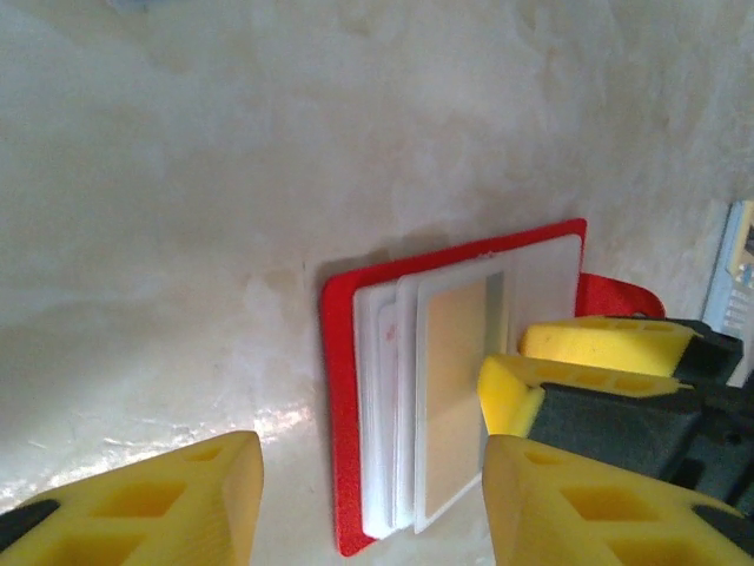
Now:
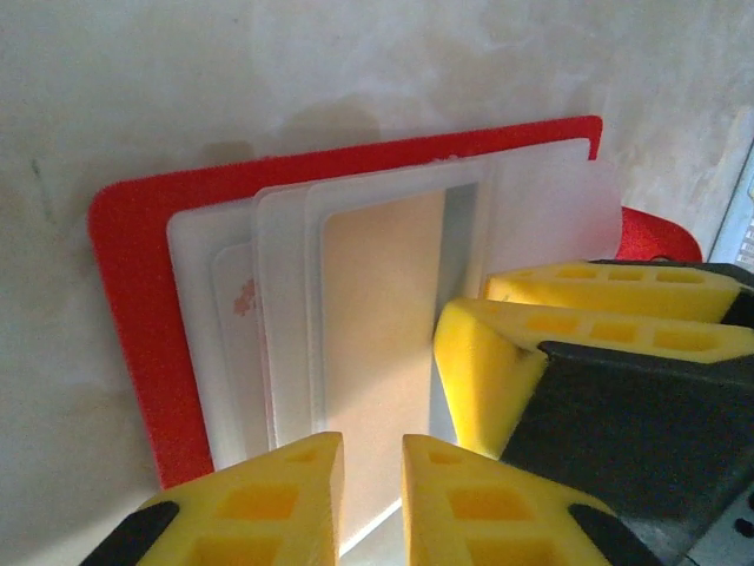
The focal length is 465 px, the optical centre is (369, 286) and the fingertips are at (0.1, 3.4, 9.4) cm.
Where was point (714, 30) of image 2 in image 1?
[670, 154]
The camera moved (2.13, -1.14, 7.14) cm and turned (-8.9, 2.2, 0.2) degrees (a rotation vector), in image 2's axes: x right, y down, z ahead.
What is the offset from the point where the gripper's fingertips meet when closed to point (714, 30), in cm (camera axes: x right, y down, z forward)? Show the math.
In image 1: (670, 154)
Lens distortion: small
Corrected for the turn = (670, 154) rotated by (8.9, -2.2, -0.2) degrees = (661, 75)
Disparity in x = 661 - 714 = -53 px
Pixels from centre = 661 - 369 = 292 px
Depth = (focal length * move right - pixels from centre * move ahead) / disparity = (465 * 2.13 - 292 * 7.14) / (-53) = (990.45 - 2084.88) / (-53) = -1094.43 / (-53) = 20.6 cm
Right of the camera: about 15.5 cm
Down from the camera: about -11.5 cm
Offset = (right, down, depth) - fingertips = (15.5, -11.5, 20.6) - (0.1, 3.4, 9.4) = (15.4, -14.9, 11.2) cm
Between the fingers? no
